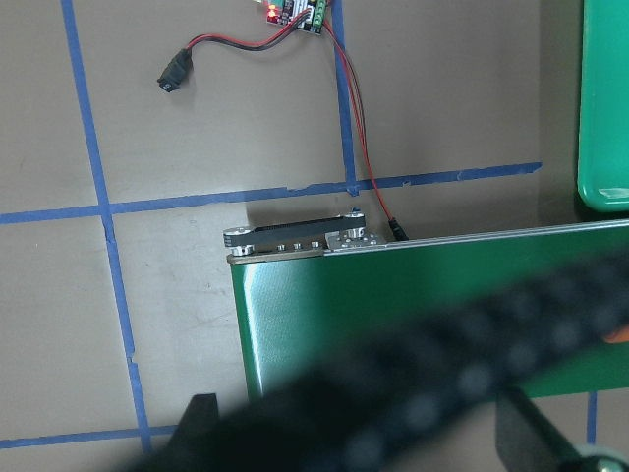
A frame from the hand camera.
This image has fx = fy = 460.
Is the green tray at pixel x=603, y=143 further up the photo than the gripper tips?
yes
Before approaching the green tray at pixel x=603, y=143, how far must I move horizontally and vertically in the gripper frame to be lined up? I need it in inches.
10.1 inches right and 4.6 inches up
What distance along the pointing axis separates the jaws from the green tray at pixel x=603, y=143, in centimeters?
around 28.9 centimeters
